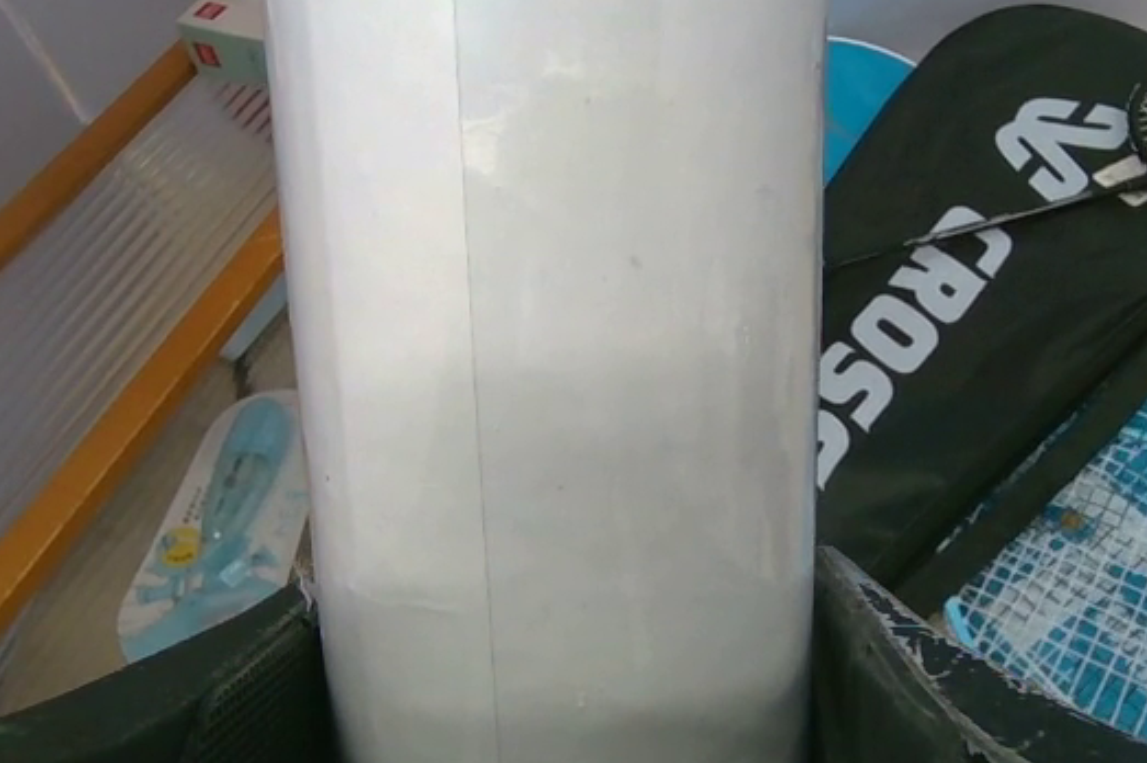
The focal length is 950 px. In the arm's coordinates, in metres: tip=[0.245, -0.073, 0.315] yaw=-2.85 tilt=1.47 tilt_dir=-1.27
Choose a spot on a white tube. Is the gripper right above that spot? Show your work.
White tube: at (547, 25)
Going straight down, the gripper lands at: (605, 565)
Gap right in the picture: about 0.005 m (as if seen from straight overhead; perspective puts the point's pixel left of the landing spot)
Gap up in the picture: about 0.005 m
Picture right, in the arm's axes = (cos(yaw), sin(yaw)) = (cos(-2.85), sin(-2.85)) = (-0.958, -0.287)
Picture up, in the arm's axes = (-sin(yaw), cos(yaw)) = (0.287, -0.958)
Move = gap right * picture right + gap up * picture up = 0.005 * (-0.958, -0.287) + 0.005 * (0.287, -0.958) = (-0.003, -0.006) m
Goal = tip + move = (0.245, -0.073) + (-0.003, -0.006) = (0.242, -0.079) m
Length of the move = sqrt((-0.003)^2 + (-0.006)^2) = 0.007 m
Lined up (within 0.02 m)? 0.007 < 0.02, so yes
